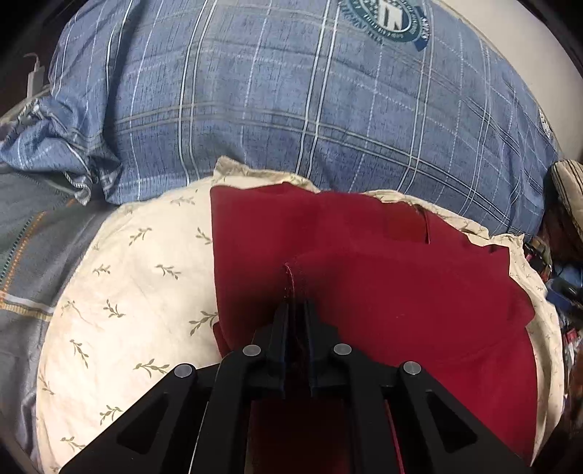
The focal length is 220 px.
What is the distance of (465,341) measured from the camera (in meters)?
0.144

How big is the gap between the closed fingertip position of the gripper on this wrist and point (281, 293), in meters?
0.012

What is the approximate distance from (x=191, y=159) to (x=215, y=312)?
0.190 metres

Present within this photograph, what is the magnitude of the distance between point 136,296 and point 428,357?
0.223 m

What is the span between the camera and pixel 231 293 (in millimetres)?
127

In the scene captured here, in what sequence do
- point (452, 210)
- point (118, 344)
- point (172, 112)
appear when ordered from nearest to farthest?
point (118, 344)
point (172, 112)
point (452, 210)

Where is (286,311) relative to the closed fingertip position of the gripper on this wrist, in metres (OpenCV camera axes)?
(-0.003, -0.003, -0.021)

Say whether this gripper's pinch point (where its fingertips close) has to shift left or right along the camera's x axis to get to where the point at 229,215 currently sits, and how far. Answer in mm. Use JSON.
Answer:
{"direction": "left", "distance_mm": 45}

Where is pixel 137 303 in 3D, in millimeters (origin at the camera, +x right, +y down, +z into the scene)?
(-113, 40, 131)

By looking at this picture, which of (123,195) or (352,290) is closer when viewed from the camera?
(352,290)

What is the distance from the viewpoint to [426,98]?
231 millimetres

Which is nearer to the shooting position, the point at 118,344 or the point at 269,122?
the point at 118,344

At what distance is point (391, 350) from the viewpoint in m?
0.125

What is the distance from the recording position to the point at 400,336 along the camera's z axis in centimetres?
13.2

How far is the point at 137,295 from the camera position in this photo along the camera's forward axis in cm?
13.5

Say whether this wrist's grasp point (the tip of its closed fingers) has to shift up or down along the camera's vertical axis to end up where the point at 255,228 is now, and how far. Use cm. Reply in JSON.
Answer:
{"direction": "up", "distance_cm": 4.7}

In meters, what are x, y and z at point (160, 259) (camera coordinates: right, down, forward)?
(-0.109, 0.009, 0.161)

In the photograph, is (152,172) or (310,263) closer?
(310,263)

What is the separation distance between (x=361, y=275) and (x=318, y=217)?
55mm

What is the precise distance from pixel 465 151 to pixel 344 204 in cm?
26.9

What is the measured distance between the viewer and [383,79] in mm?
217

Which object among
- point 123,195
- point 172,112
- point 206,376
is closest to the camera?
point 206,376

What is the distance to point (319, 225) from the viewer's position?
166mm

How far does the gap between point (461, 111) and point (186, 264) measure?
1.432ft

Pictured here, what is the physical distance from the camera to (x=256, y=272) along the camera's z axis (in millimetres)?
131

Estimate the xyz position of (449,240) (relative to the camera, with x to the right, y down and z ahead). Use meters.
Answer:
(0.225, -0.012, 0.268)

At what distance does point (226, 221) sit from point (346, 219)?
10.7 cm
